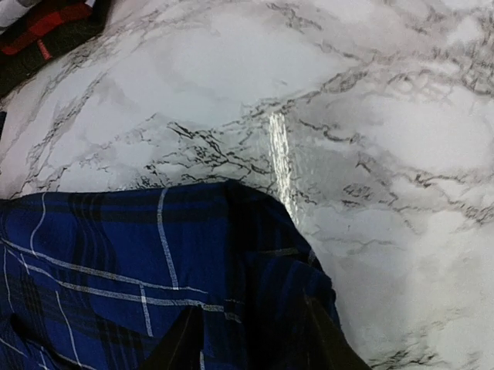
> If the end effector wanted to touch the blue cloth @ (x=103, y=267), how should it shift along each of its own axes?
8.4cm to the left, then 2.1cm down, then 4.4cm forward.
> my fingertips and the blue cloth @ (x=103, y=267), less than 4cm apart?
No.
